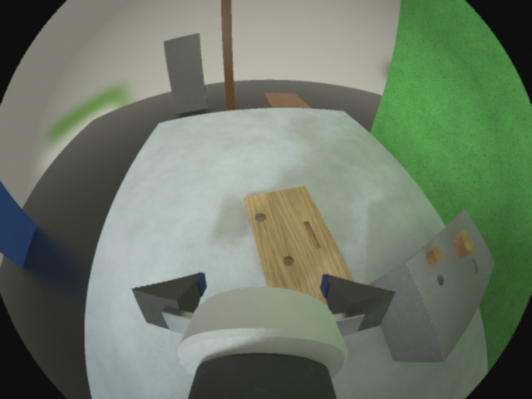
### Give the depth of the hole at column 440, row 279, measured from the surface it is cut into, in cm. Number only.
0.7

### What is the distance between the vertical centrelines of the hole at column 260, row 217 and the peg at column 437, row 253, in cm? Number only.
19.3

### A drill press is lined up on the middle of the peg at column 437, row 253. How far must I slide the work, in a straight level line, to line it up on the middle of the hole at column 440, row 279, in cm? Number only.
2.6

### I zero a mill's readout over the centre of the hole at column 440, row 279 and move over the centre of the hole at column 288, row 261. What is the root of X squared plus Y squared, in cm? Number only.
15.3

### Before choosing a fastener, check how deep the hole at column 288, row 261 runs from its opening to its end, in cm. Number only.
0.8

